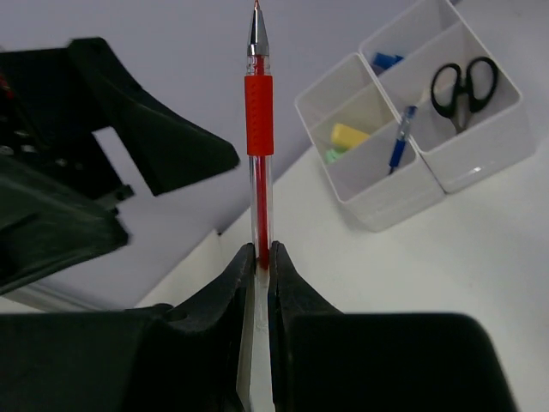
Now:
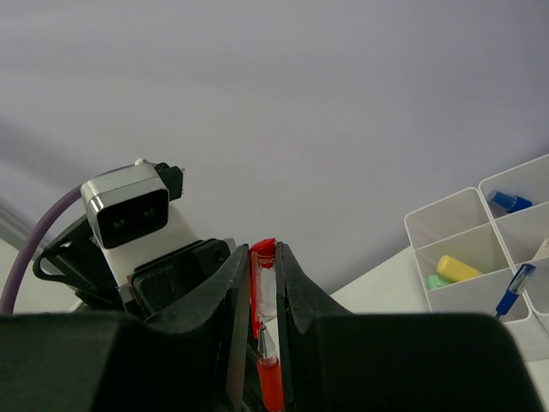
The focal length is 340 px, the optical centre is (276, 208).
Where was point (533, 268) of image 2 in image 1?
[415, 109]
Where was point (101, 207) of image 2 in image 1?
moved
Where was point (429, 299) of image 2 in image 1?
[328, 173]
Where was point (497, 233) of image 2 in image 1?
[381, 90]
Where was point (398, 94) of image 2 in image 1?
out of view
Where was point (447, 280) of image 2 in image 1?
[341, 149]
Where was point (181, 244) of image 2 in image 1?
moved
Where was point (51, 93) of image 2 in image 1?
out of view
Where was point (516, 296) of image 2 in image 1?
[404, 143]
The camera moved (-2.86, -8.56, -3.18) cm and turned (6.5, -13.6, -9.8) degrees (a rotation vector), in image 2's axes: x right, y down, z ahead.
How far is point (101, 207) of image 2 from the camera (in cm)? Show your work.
Same point in image 1: it moved, so can't triangulate
Depth: about 17.8 cm
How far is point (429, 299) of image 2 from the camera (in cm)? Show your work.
Same point in image 1: (328, 173)
Lens distortion: small
Without the rotation = (328, 173) rotated by (-6.5, 13.6, 9.8) degrees = (417, 228)
Parallax in y = 228 - 299 = -71 px
Pixels from centre = 228 - 208 = 20 px
Depth = (focal length * move down - pixels from centre * move ahead) / parallax = (340 * (-8.56) - 20 * (-3.18)) / (-71) = (-2910.4 - (-63.6)) / (-71) = -2846.8 / (-71) = 40.1 cm
